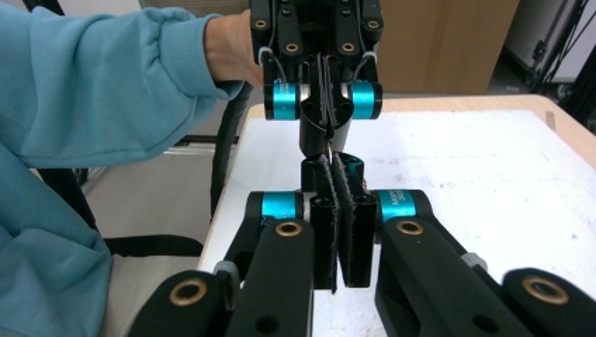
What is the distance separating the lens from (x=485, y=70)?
1813mm

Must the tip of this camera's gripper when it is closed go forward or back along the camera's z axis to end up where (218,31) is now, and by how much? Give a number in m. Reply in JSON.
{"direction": "forward", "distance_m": 0.146}

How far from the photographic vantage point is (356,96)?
0.446ft

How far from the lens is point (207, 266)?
33.8cm

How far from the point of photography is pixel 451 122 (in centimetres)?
52.1

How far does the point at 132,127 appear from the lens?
0.323m

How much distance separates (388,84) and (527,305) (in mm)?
2037

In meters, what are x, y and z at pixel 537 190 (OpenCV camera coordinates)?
(0.310, 0.029, 0.391)

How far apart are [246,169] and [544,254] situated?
0.378 metres

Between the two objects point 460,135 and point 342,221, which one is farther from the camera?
point 460,135

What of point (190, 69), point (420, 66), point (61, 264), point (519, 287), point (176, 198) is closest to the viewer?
point (519, 287)

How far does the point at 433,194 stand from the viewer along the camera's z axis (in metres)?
0.398

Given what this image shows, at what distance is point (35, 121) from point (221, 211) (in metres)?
0.220

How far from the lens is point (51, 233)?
0.386 m

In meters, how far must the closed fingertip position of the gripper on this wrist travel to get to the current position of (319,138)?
0.020

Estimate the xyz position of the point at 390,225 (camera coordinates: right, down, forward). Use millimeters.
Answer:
(22, 14, 73)

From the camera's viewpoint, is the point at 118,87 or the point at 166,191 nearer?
the point at 118,87

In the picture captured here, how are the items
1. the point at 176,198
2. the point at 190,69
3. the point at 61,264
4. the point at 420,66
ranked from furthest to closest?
the point at 420,66, the point at 176,198, the point at 61,264, the point at 190,69

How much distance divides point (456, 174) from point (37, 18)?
1.691 ft

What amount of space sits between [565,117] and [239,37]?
24.29 inches

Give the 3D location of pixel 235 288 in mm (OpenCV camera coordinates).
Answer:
(-14, 27, 67)

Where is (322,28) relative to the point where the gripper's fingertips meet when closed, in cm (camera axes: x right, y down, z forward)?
(0.5, -8.5, 5.9)

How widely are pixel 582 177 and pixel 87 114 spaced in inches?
24.05

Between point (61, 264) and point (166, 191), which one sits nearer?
point (61, 264)

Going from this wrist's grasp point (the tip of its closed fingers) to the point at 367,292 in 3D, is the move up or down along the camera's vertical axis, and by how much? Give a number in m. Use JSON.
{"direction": "down", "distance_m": 0.117}

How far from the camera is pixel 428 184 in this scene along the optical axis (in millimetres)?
412

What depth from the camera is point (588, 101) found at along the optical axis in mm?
1134
